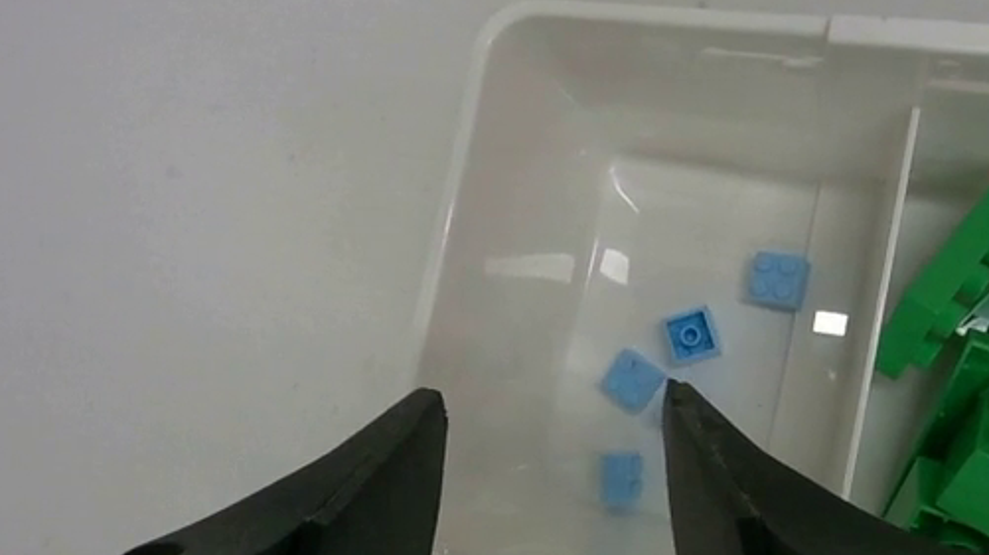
To make the small light blue brick located at (780, 275)'s bounding box enclose the green lego located at (952, 285) as well, do you extend it on the left or right side? -> Right.
Viewed from the camera, which direction does the green lego located at (952, 285) move if it trades places with the small light blue brick located at (780, 275): right or left? -> Left.
Which of the tiny light-blue plastic brick located at (636, 376) or the green lego located at (952, 285) survives longer if the picture is cropped upward from its bottom? -> The green lego.
